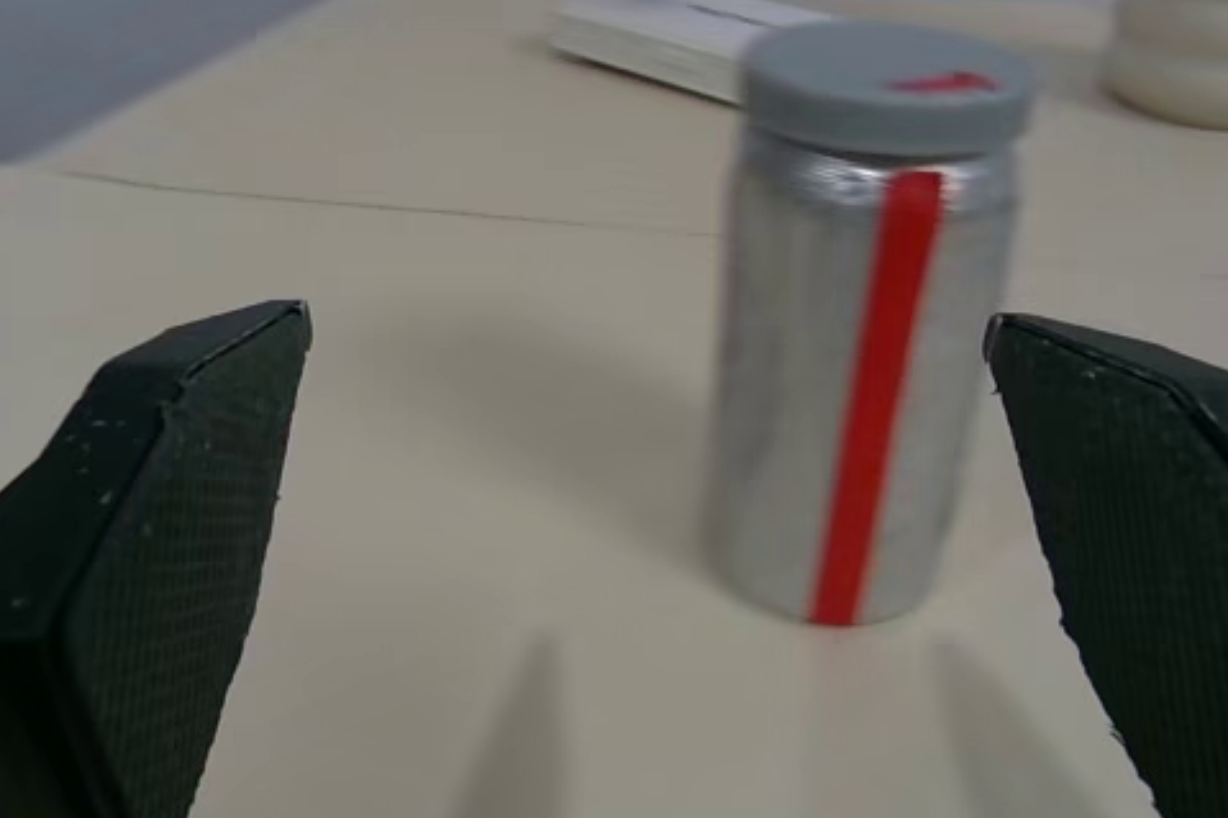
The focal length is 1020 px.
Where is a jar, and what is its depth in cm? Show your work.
Pixel: (857, 401)
Endpoints: (806, 619), (897, 26)
Apparent span = √((897 - 806)² + (619 - 26)²) = 600 px
True span ≈ 12.3 cm
Depth = focal length × true span / apparent span = 1020 × 12.3 / 600 = 20.9 cm
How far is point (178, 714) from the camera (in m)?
0.070
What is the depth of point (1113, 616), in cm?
7.9
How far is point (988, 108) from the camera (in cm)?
17.2
